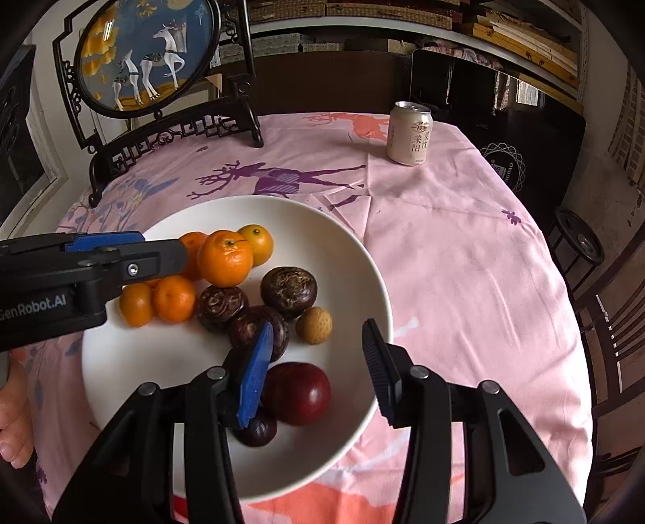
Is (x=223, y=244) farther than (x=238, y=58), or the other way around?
(x=238, y=58)

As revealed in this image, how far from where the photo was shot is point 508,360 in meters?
0.143

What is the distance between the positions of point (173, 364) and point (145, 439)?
0.135m

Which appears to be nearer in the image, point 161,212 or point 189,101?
point 161,212

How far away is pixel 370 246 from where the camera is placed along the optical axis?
228mm

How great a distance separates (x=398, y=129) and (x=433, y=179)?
8.7cm

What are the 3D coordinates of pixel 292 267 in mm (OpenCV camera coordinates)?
(-19, 3, 184)

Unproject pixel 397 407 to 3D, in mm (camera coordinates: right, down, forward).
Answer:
(26, 48, 69)

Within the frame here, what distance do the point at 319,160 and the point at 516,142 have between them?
199.6cm

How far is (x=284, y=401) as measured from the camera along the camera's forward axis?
0.372ft

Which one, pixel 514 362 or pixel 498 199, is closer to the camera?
pixel 514 362

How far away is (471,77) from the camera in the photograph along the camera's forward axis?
1.620 m

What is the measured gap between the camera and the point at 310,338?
0.156 m

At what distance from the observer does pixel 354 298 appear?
173mm

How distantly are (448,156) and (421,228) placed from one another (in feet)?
0.718

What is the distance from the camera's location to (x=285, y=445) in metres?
0.118

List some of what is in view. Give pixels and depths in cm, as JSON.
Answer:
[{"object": "pale cream metal drink can", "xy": [409, 133], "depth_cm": 29.3}, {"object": "desk", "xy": [464, 250], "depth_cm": 21.9}, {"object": "white plate", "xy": [363, 258], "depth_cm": 17.8}]

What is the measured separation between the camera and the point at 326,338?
16.0 centimetres
